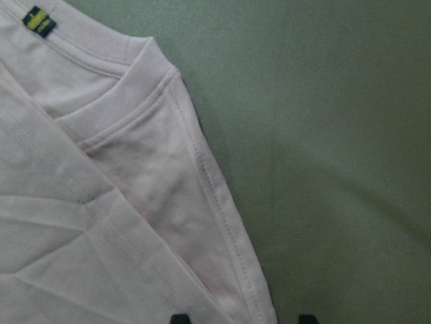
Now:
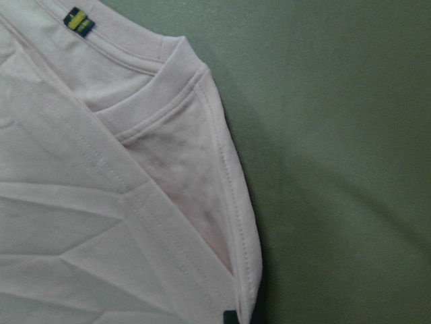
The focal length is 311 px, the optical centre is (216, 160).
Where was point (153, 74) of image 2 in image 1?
[118, 77]
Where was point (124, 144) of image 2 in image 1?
[87, 152]
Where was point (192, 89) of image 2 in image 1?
[162, 93]
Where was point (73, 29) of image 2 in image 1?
[33, 29]
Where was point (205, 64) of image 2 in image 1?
[174, 67]
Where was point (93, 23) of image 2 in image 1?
[54, 23]
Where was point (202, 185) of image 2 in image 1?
[170, 196]
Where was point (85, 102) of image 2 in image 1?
[44, 107]
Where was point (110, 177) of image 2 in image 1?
[71, 187]
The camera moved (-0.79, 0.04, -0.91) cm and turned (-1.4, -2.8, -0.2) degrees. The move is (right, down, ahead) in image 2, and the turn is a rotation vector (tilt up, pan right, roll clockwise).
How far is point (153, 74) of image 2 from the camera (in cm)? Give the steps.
Match in image 1: (118, 77)
Lens distortion: small
With the camera's turn undone = (118, 77) rotated by (1.4, 2.8, 0.2) degrees = (134, 70)
Parallax in x = 134 - 153 = -19 px
Pixels from centre = 134 - 216 = -82 px
Depth = (focal length * move right - pixels from centre * move ahead) / parallax = (311 * (-0.79) - (-82) * (-0.91)) / (-19) = (-245.69 - 74.62) / (-19) = -320.31 / (-19) = 16.9 cm
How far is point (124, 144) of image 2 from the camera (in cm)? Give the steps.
Match in image 1: (87, 152)
Lens distortion: small
With the camera's turn undone = (87, 152) rotated by (1.4, 2.8, 0.2) degrees = (104, 144)
Parallax in x = 104 - 124 = -20 px
Pixels from centre = 104 - 216 = -112 px
Depth = (focal length * move right - pixels from centre * move ahead) / parallax = (311 * (-0.79) - (-112) * (-0.91)) / (-20) = (-245.69 - 101.92) / (-20) = -347.61 / (-20) = 17.4 cm
